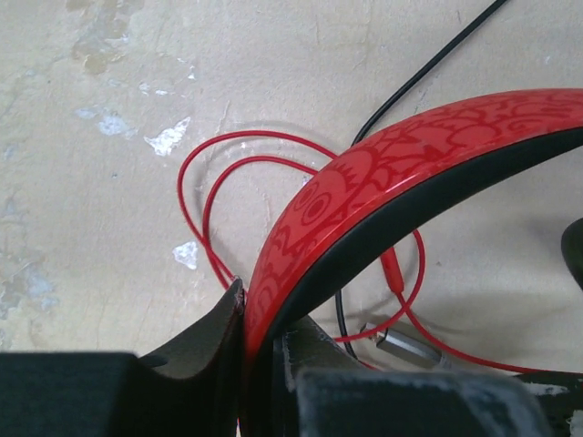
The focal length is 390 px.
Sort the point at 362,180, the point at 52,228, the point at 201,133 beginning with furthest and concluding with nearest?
the point at 52,228
the point at 201,133
the point at 362,180

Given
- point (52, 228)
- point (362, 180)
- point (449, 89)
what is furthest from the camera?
point (52, 228)

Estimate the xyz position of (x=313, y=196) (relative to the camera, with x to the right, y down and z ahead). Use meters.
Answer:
(0.005, -0.005, 0.097)

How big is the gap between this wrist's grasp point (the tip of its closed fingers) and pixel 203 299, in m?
0.110

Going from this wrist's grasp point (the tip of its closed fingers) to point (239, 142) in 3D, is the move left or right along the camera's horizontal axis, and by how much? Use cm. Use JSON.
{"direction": "left", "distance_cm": 2.1}

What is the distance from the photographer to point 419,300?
0.743ft

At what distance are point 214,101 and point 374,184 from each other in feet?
0.550

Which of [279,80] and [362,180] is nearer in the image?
[362,180]

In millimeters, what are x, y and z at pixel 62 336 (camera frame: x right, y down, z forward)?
(-157, 81, 263)

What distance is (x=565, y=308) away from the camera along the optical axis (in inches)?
8.51

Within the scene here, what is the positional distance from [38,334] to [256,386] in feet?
0.794

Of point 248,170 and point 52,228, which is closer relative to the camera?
point 248,170

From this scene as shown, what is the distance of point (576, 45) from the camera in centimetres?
19.8

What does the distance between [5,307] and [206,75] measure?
0.695ft

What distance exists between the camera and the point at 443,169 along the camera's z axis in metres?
0.078

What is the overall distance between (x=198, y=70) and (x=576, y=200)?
0.720 ft

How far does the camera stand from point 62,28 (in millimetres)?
233

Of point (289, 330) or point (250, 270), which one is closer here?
point (289, 330)

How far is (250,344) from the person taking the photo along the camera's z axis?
92 millimetres

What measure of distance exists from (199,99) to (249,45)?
0.136 feet

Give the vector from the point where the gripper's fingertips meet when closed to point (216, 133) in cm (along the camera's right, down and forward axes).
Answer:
(-3.5, -7.6, 8.1)

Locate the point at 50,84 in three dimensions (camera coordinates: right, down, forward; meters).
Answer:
(-0.149, -0.083, 0.239)

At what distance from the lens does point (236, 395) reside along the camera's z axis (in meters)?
0.108

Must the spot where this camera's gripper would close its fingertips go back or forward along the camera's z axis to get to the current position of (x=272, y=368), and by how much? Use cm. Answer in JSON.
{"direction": "back", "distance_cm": 5.4}

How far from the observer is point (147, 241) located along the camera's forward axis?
0.244 m

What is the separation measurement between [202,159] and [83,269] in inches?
4.33

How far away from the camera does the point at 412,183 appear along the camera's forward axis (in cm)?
7.9
